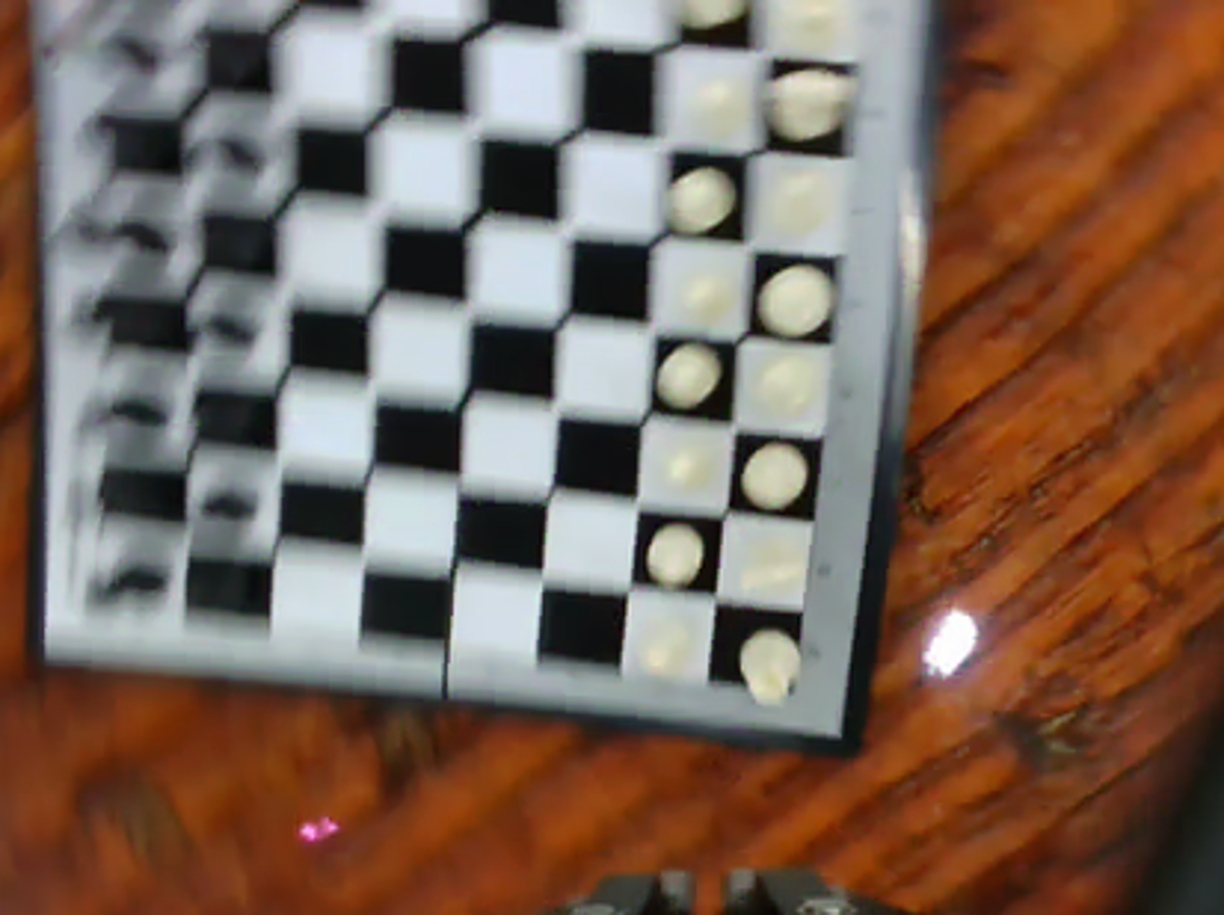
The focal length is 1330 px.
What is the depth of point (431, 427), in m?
0.340
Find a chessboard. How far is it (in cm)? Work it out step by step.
Pixel: (440, 445)
Edges: (42, 374), (908, 374)
Apparent size = 908 - 42 = 866 px
Real size: about 21.9 cm
Distance = focal length * real size / apparent size = 1330 * 21.9 / 866 = 33.6 cm
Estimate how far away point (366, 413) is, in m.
0.340
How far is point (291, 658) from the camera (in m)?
0.351
